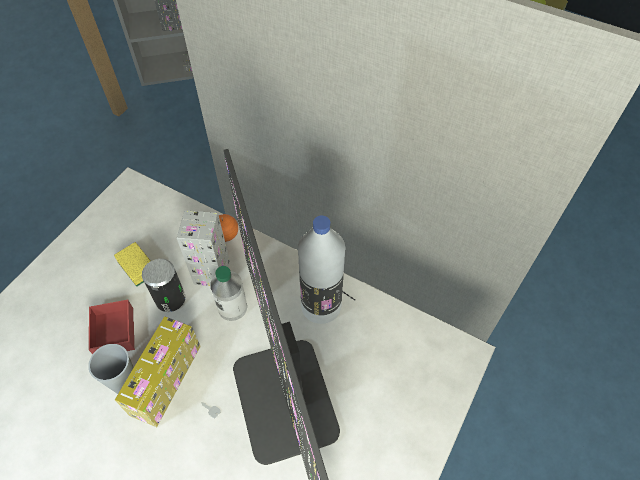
Next: point (286, 361) or the cup at (110, 366), which is closer to the camera?
A. point (286, 361)
B. the cup at (110, 366)
Answer: A. point (286, 361)
Tell me how far into the scene point (413, 98) sits, measured from the camera.
A. 14.9 in
B. 26.8 in
C. 86.4 in
D. 48.1 in
Answer: D. 48.1 in
If you measured straight from the monitor at (265, 380) to the cup at (110, 366) with a ruler, what would you get?
A. 5.8 in
B. 12.1 in
Answer: B. 12.1 in
Guess how far the can at (163, 285) is from the lens.
A. 108.8 in
B. 69.8 in
C. 28.7 in
D. 44.8 in
Answer: D. 44.8 in
Say how much deeper point (470, 313) sits than point (168, 367).
A. 82.6 in
B. 47.1 in
C. 26.9 in
Answer: C. 26.9 in
Report the depth value at point (192, 335).
A. 29.5 in
B. 19.7 in
C. 13.1 in
D. 44.2 in
Answer: D. 44.2 in
How far does the camera sit from the box at (202, 245)?
A. 44.5 in
B. 20.3 in
C. 65.7 in
D. 30.1 in
Answer: A. 44.5 in
In this picture, how far from the camera is the monitor at (265, 380)?
A. 70.6 in
B. 44.7 in
Answer: B. 44.7 in
